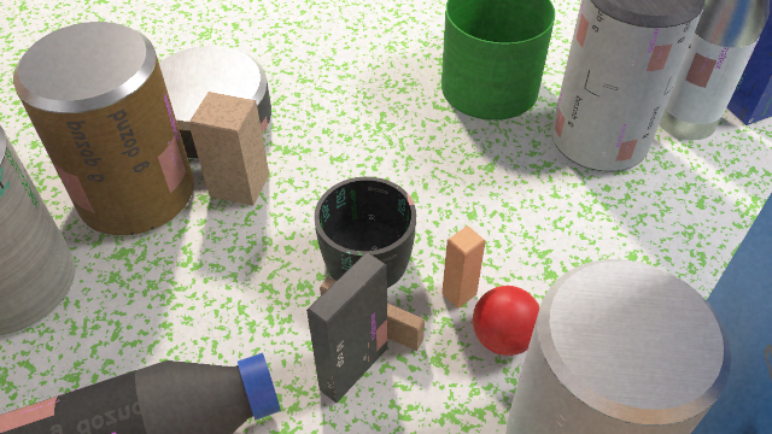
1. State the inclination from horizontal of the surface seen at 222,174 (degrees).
Around 90 degrees
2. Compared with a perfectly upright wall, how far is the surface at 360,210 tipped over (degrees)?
Around 6 degrees
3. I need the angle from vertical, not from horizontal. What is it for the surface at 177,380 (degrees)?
Around 64 degrees
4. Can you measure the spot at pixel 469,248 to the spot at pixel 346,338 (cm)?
Around 8.1 centimeters
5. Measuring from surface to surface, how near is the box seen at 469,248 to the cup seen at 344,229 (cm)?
Around 2.2 centimeters
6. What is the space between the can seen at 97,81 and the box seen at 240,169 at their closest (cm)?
Around 1.0 centimeters
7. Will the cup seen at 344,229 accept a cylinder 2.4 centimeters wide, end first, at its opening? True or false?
True
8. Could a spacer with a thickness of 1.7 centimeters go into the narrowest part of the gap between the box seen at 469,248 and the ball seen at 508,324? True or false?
False
